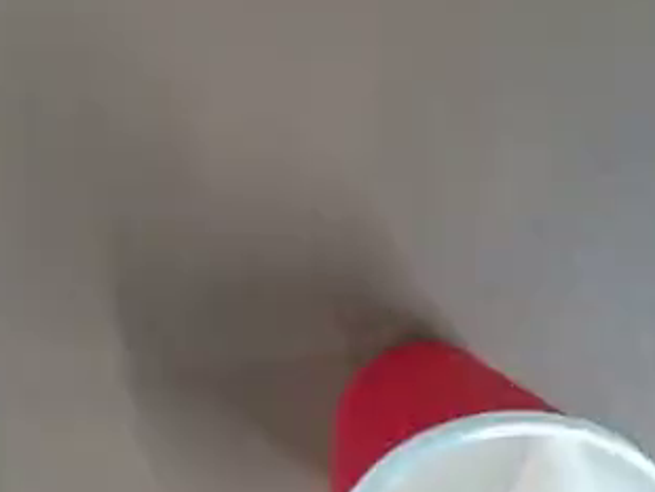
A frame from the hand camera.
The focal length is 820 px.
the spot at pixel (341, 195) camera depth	8.5 inches
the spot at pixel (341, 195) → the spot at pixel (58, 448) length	4.1 inches
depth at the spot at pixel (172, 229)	8.4 inches
